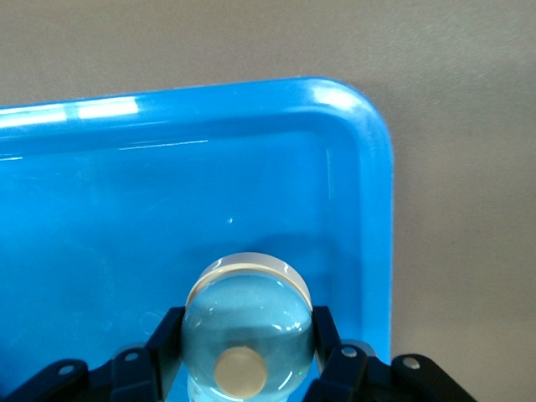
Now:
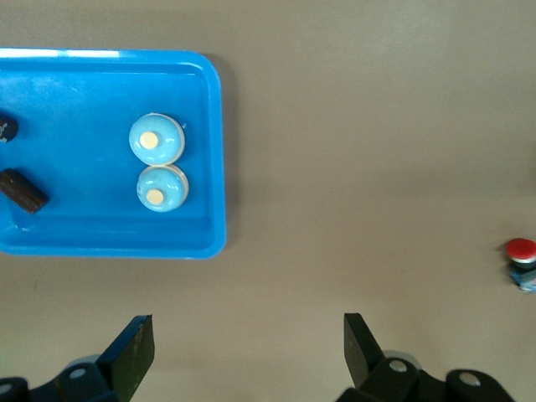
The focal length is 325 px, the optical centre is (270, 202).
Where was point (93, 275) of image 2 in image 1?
out of view
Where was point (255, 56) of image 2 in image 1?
[449, 78]
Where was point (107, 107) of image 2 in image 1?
[116, 220]
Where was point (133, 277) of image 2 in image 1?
out of view
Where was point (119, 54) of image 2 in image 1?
[138, 106]
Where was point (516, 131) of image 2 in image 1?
out of view
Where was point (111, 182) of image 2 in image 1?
hidden
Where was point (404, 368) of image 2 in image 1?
on the gripper
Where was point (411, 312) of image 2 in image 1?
out of view
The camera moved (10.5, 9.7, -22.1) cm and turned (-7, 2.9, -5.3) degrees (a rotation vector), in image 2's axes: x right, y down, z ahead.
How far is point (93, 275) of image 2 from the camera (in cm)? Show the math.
In image 1: out of view, so can't triangulate
Estimated depth ≈ 50.2 cm
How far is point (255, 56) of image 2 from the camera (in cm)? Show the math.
In image 1: (449, 78)
Lens distortion: small
With the camera's turn undone = (449, 78) rotated by (7, -2.9, 5.3) degrees = (449, 52)
Shift in x = 449 − 255 = 194 px
Pixels from centre = 449 − 270 = 179 px
Depth = (focal length × move right − pixels from centre × move ahead) ÷ shift = (325 × 10.5 − 179 × (-22.1)) ÷ 194 = (3412.5 − (-3955.9)) ÷ 194 = 7368.4 ÷ 194 = 38.0 cm
